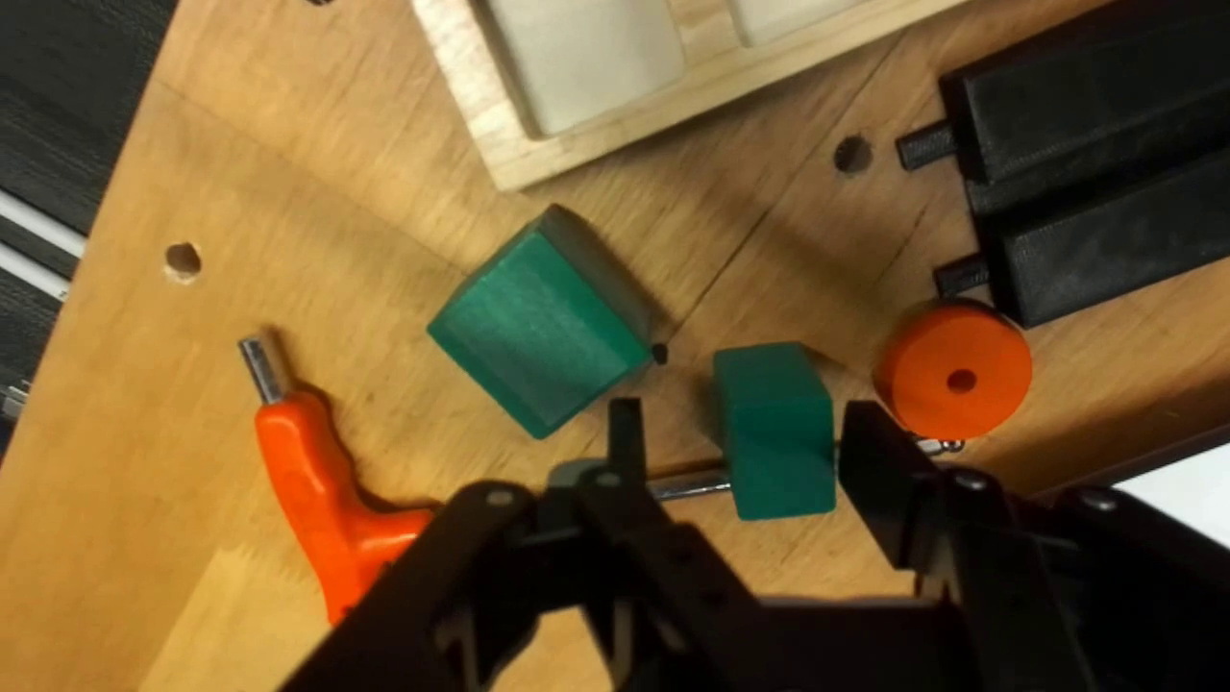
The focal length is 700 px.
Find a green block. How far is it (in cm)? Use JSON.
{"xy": [540, 325], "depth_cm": 15.9}
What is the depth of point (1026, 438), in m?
0.199
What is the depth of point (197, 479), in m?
0.213
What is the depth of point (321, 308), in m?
0.190
